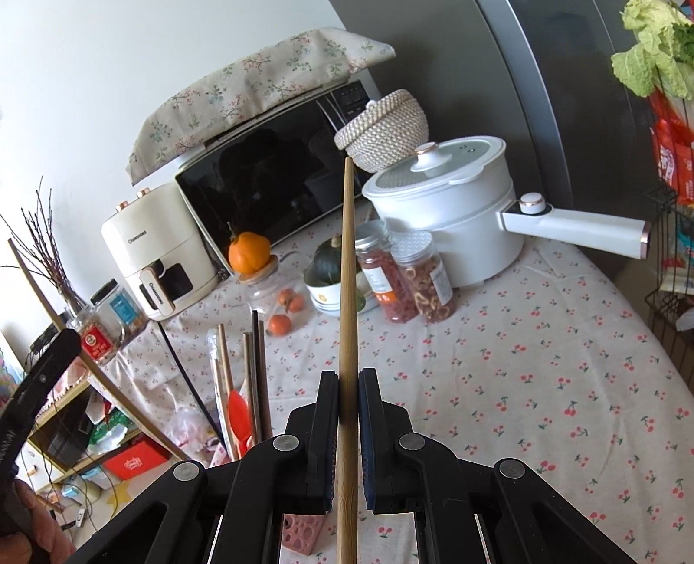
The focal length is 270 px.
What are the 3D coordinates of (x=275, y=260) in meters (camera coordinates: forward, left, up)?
(0.564, 0.131, 0.056)

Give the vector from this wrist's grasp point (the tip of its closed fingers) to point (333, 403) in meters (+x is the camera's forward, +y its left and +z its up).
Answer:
(-0.036, 0.006, 0.002)

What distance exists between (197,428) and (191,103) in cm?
71.3

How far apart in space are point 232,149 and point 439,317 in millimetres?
497

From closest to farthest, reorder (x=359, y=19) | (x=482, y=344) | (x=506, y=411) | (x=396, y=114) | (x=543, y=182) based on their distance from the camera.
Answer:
(x=506, y=411)
(x=482, y=344)
(x=396, y=114)
(x=543, y=182)
(x=359, y=19)

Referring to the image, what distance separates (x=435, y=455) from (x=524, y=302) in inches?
14.93

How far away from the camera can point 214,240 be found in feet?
2.022

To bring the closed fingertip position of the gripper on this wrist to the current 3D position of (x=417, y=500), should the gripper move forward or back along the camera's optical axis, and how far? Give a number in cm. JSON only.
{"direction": "back", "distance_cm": 6.6}

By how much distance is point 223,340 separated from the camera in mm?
239

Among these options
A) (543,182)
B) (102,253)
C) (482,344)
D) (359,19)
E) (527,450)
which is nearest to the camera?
(527,450)

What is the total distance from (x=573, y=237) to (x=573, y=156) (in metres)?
0.301

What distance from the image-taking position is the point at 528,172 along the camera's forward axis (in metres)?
0.553

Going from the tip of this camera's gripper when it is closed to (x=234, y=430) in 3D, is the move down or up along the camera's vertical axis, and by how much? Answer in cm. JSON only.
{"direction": "down", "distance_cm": 6.8}

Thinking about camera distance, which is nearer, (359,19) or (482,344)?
(482,344)

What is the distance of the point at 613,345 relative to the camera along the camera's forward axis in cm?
25.6

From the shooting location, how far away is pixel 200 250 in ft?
2.314

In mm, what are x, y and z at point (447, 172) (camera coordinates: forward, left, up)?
(382, -129, 155)

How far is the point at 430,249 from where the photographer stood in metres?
0.386

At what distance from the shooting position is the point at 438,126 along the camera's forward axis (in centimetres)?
72.3

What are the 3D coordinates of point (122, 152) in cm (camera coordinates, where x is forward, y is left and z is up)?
(72.3, 69.0, 42.4)

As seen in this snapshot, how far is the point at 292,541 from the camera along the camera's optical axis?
0.220 m

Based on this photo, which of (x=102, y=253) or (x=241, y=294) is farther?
(x=102, y=253)

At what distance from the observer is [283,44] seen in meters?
0.496

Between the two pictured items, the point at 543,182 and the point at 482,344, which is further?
the point at 543,182

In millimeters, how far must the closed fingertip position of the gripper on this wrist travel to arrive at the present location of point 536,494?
88

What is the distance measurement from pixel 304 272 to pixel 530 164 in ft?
1.650

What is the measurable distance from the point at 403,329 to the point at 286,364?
0.647 feet
